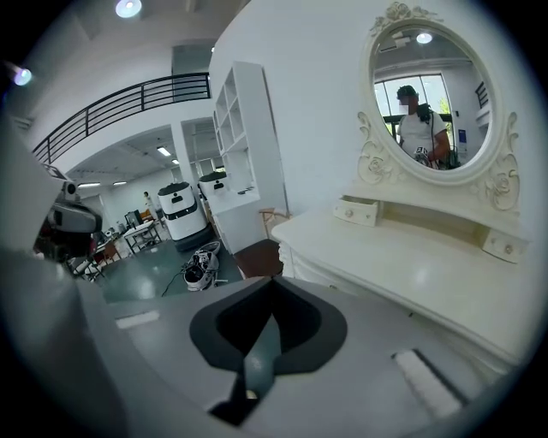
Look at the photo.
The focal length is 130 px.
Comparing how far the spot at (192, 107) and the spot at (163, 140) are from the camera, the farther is the spot at (163, 140).
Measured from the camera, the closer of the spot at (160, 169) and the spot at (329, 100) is the spot at (329, 100).
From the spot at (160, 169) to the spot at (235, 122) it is 17 ft.
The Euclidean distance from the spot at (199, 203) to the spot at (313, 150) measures 7 ft.
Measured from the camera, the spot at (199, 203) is 7 ft away.
